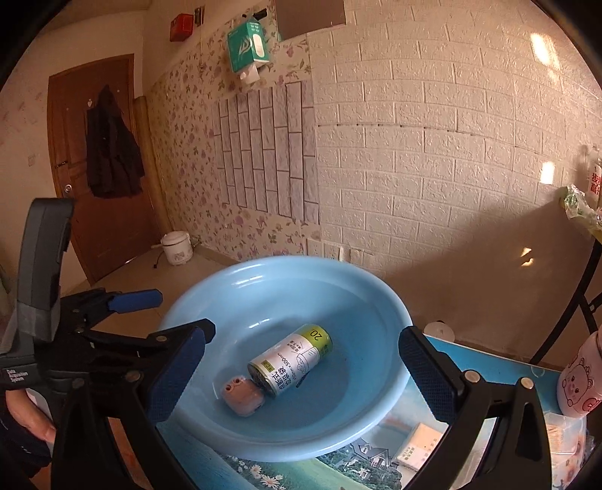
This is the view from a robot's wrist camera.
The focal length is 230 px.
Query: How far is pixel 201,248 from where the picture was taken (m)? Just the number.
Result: 1.67
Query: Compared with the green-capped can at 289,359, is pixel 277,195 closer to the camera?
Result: No.
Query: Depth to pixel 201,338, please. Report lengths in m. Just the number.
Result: 0.10
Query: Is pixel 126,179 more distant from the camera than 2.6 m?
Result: No.
